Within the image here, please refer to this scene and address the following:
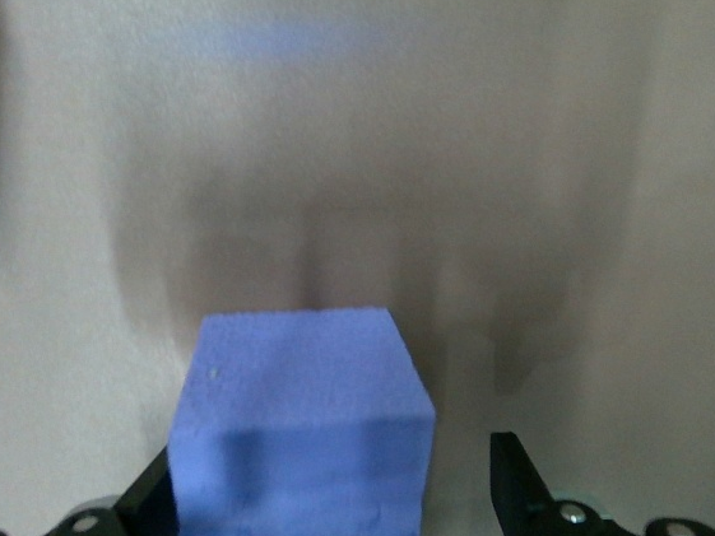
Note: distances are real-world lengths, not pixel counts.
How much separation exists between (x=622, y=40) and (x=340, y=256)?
0.354ft

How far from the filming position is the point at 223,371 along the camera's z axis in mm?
124

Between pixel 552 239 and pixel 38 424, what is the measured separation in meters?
0.180

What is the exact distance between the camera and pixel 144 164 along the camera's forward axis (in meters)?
0.140

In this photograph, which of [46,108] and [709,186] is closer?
[46,108]

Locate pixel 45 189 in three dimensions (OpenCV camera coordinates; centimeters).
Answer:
(-8.7, -2.2, 14.0)

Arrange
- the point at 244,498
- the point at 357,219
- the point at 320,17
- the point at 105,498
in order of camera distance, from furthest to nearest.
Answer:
the point at 105,498 → the point at 357,219 → the point at 320,17 → the point at 244,498

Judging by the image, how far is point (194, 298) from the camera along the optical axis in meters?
0.156

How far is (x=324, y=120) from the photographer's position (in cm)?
14.2

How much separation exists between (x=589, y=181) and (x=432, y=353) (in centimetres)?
7.8

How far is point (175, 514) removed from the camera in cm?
12.5

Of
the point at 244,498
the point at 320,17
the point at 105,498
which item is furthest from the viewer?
the point at 105,498

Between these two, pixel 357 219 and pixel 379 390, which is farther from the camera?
pixel 357 219

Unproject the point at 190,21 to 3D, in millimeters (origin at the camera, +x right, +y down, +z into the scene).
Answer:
(-43, -65, 129)

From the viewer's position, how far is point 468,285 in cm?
16.6

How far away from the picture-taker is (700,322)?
0.184 meters

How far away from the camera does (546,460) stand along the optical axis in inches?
7.81

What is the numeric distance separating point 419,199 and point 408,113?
26 millimetres

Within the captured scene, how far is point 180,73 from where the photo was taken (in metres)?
0.133

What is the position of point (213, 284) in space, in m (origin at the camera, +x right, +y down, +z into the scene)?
(-0.045, 0.005, 0.155)

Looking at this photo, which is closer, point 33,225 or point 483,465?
point 33,225

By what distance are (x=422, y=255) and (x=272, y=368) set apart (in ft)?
0.205

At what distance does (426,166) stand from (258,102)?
52 mm
